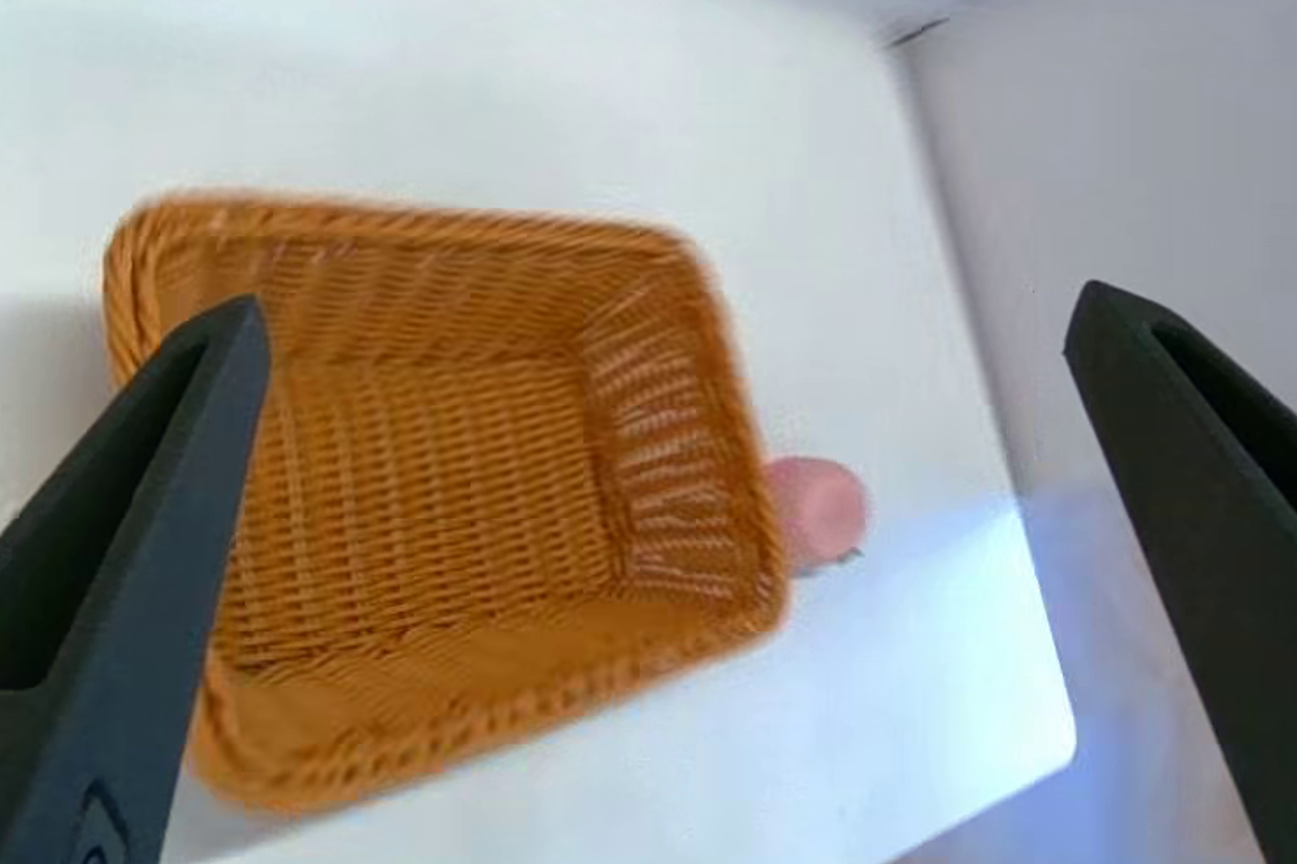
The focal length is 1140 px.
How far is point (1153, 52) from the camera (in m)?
0.81
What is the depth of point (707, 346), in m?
0.54
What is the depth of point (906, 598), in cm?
75.1
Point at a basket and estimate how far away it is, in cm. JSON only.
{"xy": [508, 542], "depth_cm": 52.0}
